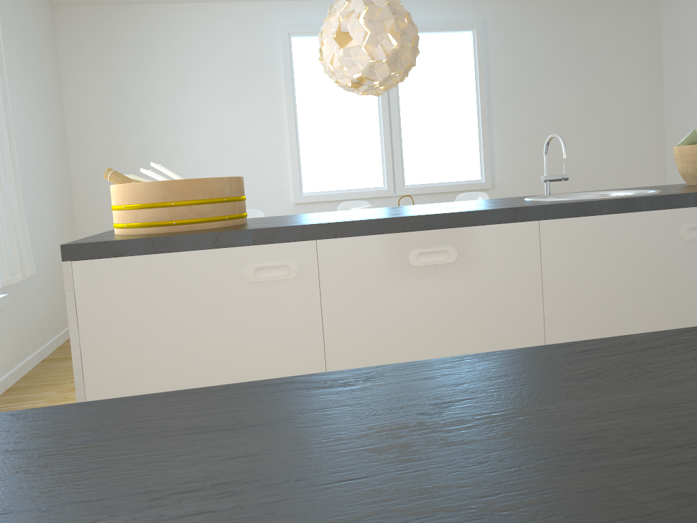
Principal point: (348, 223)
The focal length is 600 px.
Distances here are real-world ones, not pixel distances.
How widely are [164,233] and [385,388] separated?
4.55ft

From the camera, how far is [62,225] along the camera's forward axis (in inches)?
189

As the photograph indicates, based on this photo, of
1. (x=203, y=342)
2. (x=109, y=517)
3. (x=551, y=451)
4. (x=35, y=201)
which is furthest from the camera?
(x=35, y=201)

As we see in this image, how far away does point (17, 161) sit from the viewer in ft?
12.3

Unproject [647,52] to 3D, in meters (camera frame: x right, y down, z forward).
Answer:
(2.97, -1.70, 5.98)

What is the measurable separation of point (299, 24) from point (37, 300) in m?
3.14

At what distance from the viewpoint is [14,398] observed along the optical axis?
3.32 m

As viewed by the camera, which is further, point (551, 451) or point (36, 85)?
point (36, 85)

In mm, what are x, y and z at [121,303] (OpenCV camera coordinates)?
(-542, 191, 1439)

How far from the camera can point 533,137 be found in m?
5.83

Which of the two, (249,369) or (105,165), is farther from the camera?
(105,165)

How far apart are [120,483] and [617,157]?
254 inches

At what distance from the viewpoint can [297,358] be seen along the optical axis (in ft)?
4.98

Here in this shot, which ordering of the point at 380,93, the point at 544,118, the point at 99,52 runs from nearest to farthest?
1. the point at 380,93
2. the point at 99,52
3. the point at 544,118

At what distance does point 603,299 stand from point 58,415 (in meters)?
1.62

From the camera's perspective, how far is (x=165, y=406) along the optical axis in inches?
10.7

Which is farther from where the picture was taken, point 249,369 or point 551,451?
point 249,369

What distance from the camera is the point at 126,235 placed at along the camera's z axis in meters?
1.57

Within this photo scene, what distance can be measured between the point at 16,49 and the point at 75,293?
11.3ft

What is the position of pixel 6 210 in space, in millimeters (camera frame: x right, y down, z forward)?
(-1927, -72, 3394)

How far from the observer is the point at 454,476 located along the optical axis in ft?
0.62

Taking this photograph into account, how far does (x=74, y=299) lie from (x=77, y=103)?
424cm

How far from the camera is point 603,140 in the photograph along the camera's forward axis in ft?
19.5
